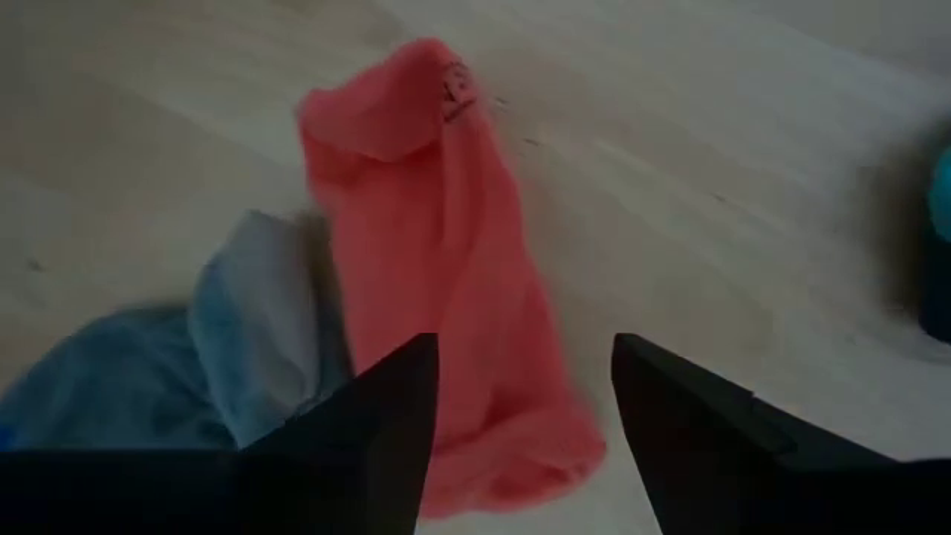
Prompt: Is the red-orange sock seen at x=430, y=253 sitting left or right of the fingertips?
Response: left

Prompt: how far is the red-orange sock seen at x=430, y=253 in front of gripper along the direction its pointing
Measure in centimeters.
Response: 3.0

